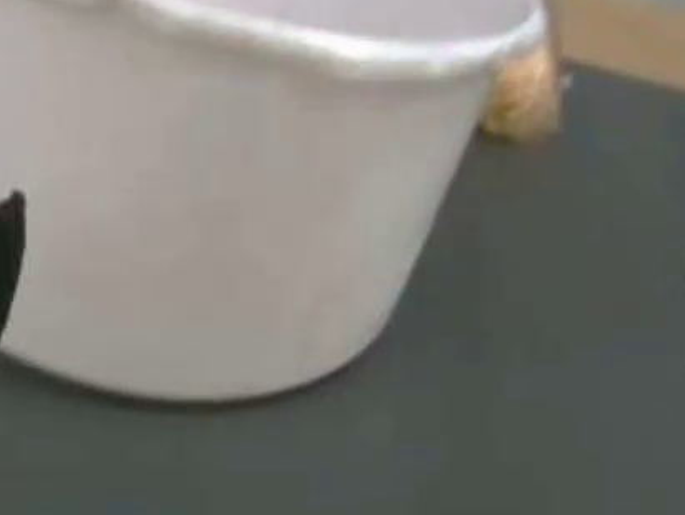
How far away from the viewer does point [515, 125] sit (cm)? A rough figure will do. 43
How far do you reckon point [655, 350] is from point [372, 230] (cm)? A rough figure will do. 16
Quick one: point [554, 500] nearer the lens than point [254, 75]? No
